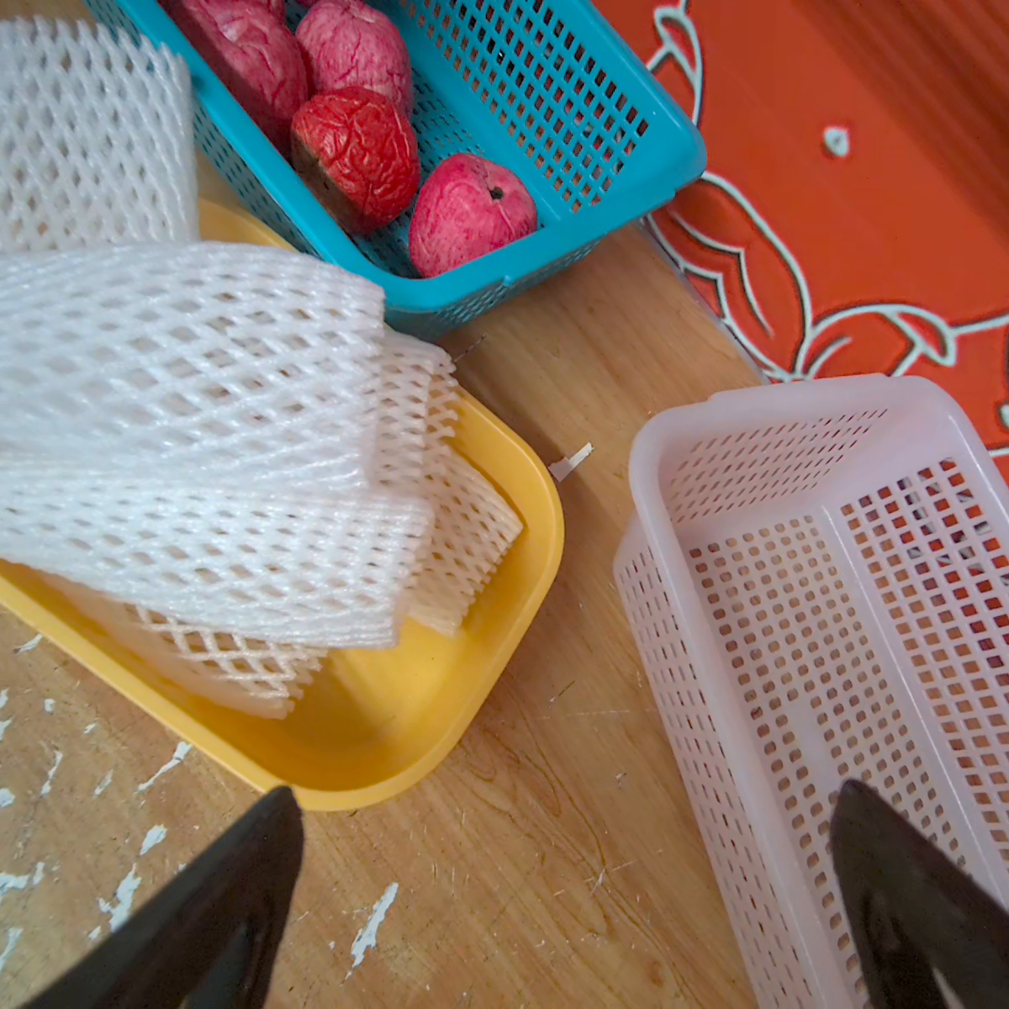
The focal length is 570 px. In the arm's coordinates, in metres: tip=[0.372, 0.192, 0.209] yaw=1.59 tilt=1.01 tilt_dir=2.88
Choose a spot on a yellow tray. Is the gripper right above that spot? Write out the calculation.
Yellow tray: at (391, 762)
Spot straight below the gripper: (395, 810)
Offset right in the picture ≈ -0.011 m
Offset up in the picture ≈ 0.016 m
Picture right, in the arm's axes = (cos(yaw), sin(yaw)) = (cos(1.59), sin(1.59)) = (-0.019, 1.000)
Picture up, in the arm's axes = (-sin(yaw), cos(yaw)) = (-1.000, -0.019)
Move = offset right × picture right + offset up × picture up = -0.011 × (-0.019, 1.000) + 0.016 × (-1.000, -0.019) = (-0.016, -0.011) m
New position = tip + move = (0.372, 0.192) + (-0.016, -0.011) = (0.356, 0.181) m
Distance to move = √((-0.016)² + (-0.011)²) = 0.019 m
Lined up (within 0.02 m)? 0.019 < 0.02, so yes
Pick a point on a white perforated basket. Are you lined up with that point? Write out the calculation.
White perforated basket: at (915, 611)
Spot straight below the gripper: (395, 810)
Offset right in the picture ≈ 0.331 m
Offset up in the picture ≈ 0.119 m
Picture right, in the arm's axes = (cos(yaw), sin(yaw)) = (cos(1.59), sin(1.59)) = (-0.019, 1.000)
Picture up, in the arm's axes = (-sin(yaw), cos(yaw)) = (-1.000, -0.019)
Move = offset right × picture right + offset up × picture up = 0.331 × (-0.019, 1.000) + 0.119 × (-1.000, -0.019) = (-0.125, 0.329) m
New position = tip + move = (0.372, 0.192) + (-0.125, 0.329) = (0.247, 0.521) m
Distance to move = √((-0.125)² + 0.329²) = 0.352 m
Lined up (within 0.02 m)? 0.352 ≥ 0.02, so no
